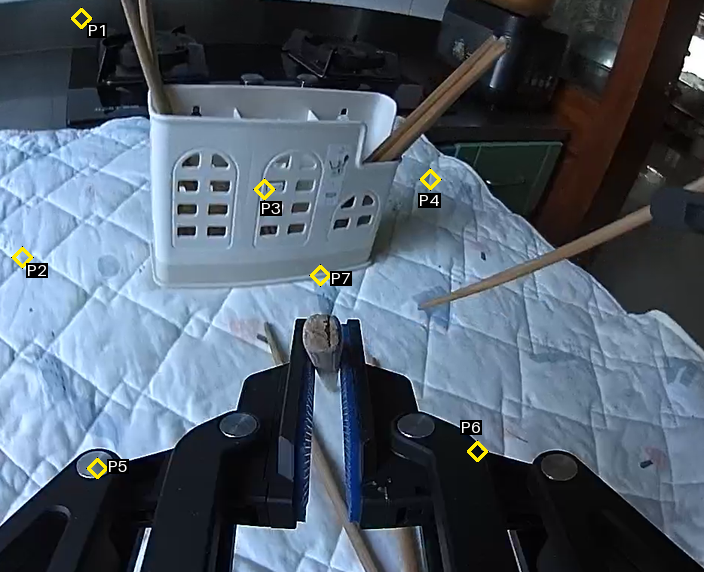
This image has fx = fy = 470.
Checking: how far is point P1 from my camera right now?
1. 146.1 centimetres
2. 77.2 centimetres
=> 2
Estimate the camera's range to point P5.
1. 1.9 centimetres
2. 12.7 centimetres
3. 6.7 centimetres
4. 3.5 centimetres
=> 3
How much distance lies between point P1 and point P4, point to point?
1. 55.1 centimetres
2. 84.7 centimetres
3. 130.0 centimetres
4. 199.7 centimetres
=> 2
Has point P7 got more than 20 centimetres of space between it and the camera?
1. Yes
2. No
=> 1
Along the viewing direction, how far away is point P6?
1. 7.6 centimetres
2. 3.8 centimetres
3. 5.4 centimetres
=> 1
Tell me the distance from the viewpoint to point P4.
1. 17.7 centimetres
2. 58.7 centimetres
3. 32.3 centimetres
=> 2
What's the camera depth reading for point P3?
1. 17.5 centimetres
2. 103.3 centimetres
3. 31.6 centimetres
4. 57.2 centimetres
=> 3
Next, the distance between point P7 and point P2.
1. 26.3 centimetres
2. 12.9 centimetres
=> 1
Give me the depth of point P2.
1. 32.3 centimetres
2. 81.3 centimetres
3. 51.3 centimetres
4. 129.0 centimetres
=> 1
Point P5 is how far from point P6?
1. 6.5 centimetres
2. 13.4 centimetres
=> 1
